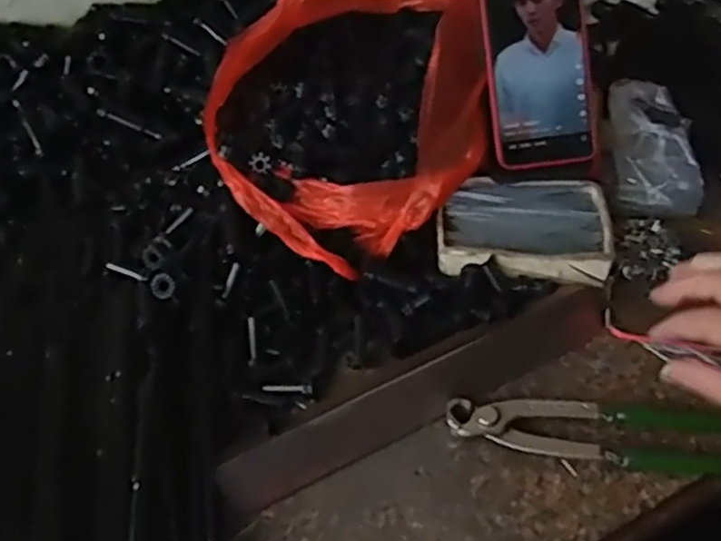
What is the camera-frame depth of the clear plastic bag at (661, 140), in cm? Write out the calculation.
Edges: (648, 82), (660, 218)
Real size parallel to the image plane ≈ 11.3 cm
Size in pixels = √((660 - 648)² + (218 - 82)²) = 137 px
Focal length ≈ 700 px
Distance from the camera = focal length · real size / size in pixels = 700 · 11.3 / 137 = 57.7 cm
